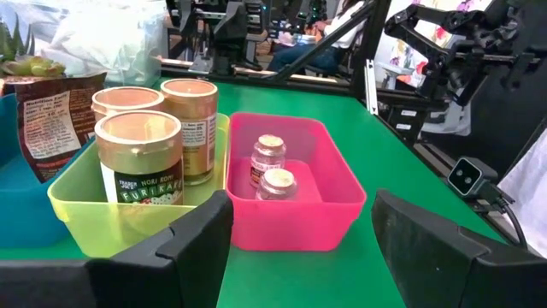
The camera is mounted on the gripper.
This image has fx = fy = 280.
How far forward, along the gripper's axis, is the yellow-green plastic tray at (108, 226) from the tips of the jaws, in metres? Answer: 0.089 m
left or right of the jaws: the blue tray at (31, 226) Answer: left
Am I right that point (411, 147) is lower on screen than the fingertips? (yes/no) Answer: no
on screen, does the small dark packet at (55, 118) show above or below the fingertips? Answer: above
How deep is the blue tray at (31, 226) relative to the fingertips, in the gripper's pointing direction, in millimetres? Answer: 96 mm
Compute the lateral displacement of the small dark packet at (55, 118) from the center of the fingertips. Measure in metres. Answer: 0.221 m left
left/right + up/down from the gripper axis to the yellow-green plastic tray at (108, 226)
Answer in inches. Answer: 5.6 in left / 2.8 in down
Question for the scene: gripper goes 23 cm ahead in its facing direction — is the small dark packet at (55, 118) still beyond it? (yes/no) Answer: no
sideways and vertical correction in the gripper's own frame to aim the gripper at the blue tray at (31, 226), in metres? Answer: 0.213 m left / 0.076 m down
